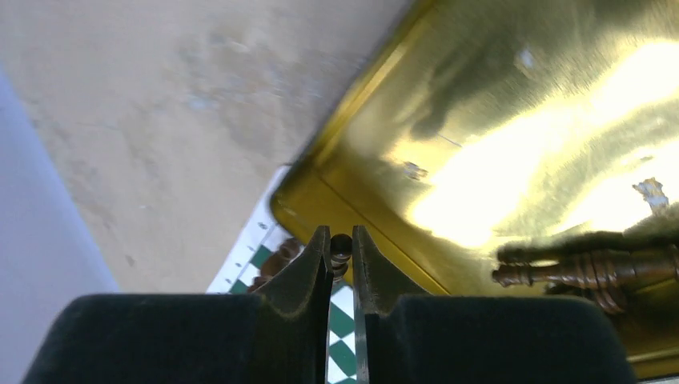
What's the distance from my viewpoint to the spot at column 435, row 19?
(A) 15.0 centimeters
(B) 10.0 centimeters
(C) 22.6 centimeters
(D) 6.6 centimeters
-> A
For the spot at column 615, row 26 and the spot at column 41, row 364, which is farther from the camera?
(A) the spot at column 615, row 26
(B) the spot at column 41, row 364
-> A
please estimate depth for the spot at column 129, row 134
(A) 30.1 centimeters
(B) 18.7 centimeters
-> A
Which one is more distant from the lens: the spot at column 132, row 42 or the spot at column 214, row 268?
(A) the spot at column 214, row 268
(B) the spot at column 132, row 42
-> A
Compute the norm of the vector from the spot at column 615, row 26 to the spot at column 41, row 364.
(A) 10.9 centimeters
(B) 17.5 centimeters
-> B
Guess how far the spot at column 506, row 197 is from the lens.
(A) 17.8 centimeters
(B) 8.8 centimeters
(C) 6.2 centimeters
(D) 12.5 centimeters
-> A
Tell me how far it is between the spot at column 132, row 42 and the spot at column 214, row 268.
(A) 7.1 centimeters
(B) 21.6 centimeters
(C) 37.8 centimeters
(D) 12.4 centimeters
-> B
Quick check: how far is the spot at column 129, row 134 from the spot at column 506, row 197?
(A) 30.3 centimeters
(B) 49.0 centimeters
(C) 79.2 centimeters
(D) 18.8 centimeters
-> A
